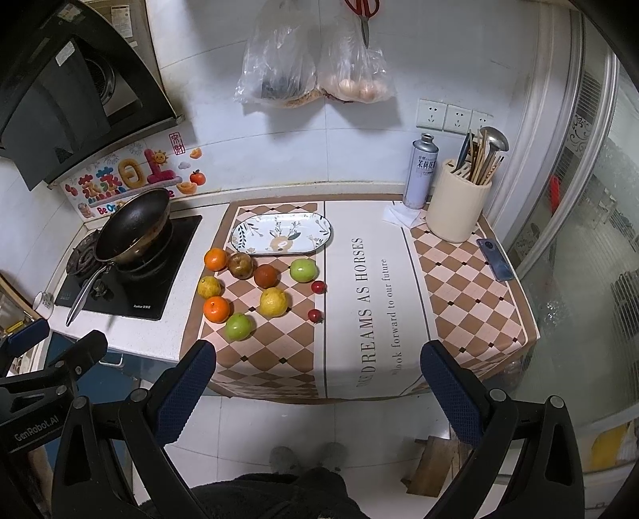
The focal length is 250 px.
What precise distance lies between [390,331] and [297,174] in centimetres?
55.6

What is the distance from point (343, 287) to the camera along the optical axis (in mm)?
580

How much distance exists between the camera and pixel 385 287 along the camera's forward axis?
571 millimetres

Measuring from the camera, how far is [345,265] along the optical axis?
620mm

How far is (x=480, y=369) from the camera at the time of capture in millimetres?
537

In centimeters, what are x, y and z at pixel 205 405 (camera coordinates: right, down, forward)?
(-61.1, 72.9, 109.8)

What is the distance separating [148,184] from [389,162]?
2.871ft

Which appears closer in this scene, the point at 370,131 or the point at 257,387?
the point at 257,387

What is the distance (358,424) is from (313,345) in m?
0.808

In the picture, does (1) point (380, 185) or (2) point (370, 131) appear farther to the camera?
(1) point (380, 185)

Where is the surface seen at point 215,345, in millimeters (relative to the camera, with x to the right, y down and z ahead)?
(-229, 167, 504)

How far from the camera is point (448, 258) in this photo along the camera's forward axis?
61.1 cm

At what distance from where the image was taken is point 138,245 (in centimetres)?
52.3

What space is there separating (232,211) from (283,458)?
1.075 meters

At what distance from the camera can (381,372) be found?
467mm

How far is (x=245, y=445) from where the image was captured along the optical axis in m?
0.968

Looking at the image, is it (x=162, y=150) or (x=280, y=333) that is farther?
(x=162, y=150)

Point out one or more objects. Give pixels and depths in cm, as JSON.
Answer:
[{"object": "empty oval floral plate", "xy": [250, 234], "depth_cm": 70.2}, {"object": "fruit", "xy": [240, 326], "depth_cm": 48.3}, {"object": "phone", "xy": [495, 260], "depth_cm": 58.9}]
